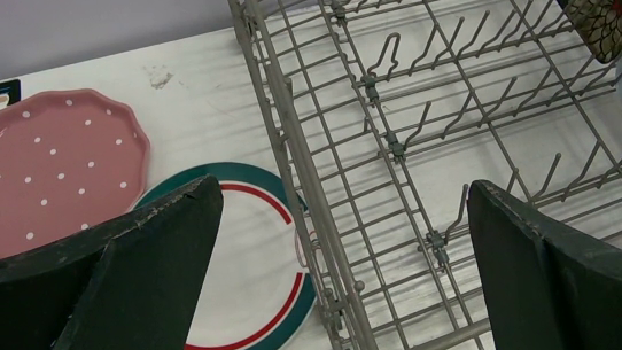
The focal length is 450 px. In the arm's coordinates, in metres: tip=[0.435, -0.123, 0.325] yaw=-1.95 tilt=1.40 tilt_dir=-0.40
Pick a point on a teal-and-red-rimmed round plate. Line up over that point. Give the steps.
Teal-and-red-rimmed round plate: at (256, 300)
Where the gripper would land: (333, 269)
Offset right in the image ≈ -0.068 m
Offset up in the image ≈ 0.014 m, after correcting for the viewing angle (in raw pixels, the point is below the landing spot)
Image right, in the arm's axes = (cos(yaw), sin(yaw)) = (cos(-1.95), sin(-1.95)) = (-0.370, -0.929)
Image up, in the arm's axes = (-sin(yaw), cos(yaw)) = (0.929, -0.370)
Move = offset right × image right + offset up × image up = -0.068 × (-0.370, -0.929) + 0.014 × (0.929, -0.370) = (0.038, 0.058) m
Target = tip + move = (0.435, -0.123) + (0.038, 0.058) = (0.473, -0.065) m
Distance to move = √(0.038² + 0.058²) = 0.069 m
Already lined up (within 0.02 m)? 0.069 ≥ 0.02, so no
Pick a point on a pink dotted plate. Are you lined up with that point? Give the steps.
Pink dotted plate: at (75, 147)
Where the gripper would land: (333, 269)
Offset right in the image ≈ -0.273 m
Offset up in the image ≈ 0.161 m
Image right, in the arm's axes = (cos(yaw), sin(yaw)) = (cos(-1.95), sin(-1.95)) = (-0.370, -0.929)
Image up, in the arm's axes = (-sin(yaw), cos(yaw)) = (0.929, -0.370)
Move = offset right × image right + offset up × image up = -0.273 × (-0.370, -0.929) + 0.161 × (0.929, -0.370) = (0.251, 0.194) m
Target = tip + move = (0.435, -0.123) + (0.251, 0.194) = (0.686, 0.071) m
Distance to move = √(0.251² + 0.194²) = 0.317 m
Lined up (within 0.02 m)? 0.317 ≥ 0.02, so no
